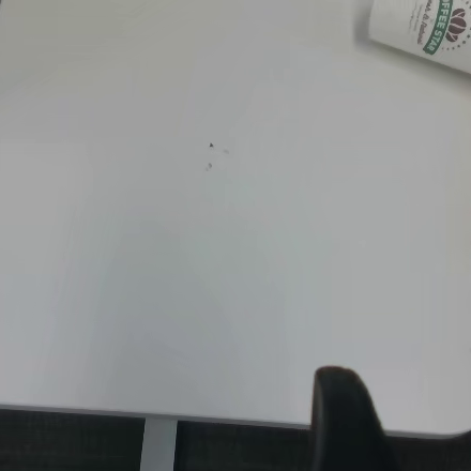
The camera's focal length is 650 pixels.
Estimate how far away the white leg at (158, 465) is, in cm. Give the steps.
Physical span: about 5.7 cm
Edges: (141, 464), (173, 466)
Span in pixels = sqrt((173 - 141)^2 + (466 - 464)^2) = 32 px
Distance = focal length * physical span / span in pixels = 650 * 5.7 / 32 = 115.8 cm
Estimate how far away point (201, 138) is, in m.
0.564
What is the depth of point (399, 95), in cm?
57.6
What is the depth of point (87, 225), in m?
0.530
